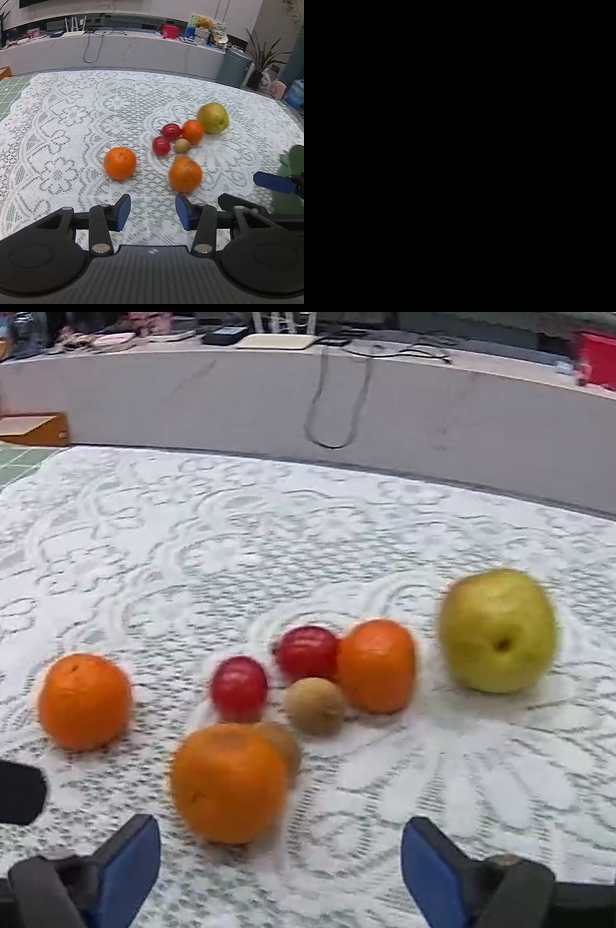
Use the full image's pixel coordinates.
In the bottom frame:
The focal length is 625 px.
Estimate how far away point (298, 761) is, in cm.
27.0
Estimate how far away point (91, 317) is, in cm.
187.2
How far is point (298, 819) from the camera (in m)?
0.26
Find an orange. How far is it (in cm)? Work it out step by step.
Position in the image: (228, 782)
Edges: (228, 724), (228, 846)
Apparent size = 846 − 724 = 122 px
Actual size ≈ 4.7 cm
Distance = focal length × actual size ÷ apparent size = 625 × 4.7 ÷ 122 = 24.1 cm
